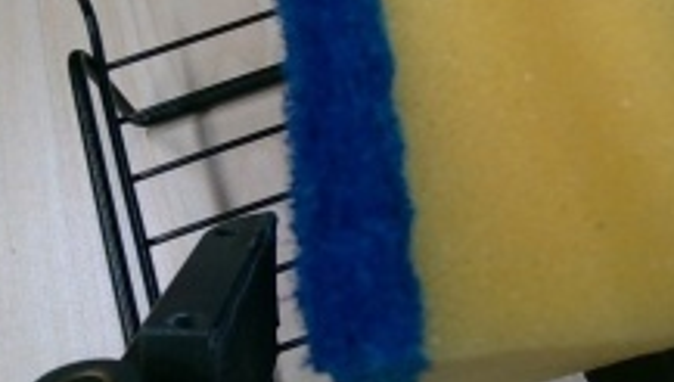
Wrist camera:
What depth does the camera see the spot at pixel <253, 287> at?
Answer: 86 mm.
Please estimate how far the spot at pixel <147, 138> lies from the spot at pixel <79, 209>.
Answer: 30 mm.
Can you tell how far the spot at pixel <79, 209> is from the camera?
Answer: 211 mm.
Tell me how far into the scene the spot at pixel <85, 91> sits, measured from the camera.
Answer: 173 mm.
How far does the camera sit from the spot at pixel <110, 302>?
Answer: 198 mm.
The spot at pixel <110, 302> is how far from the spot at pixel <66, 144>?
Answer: 56 mm.
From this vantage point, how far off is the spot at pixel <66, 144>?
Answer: 220 mm.
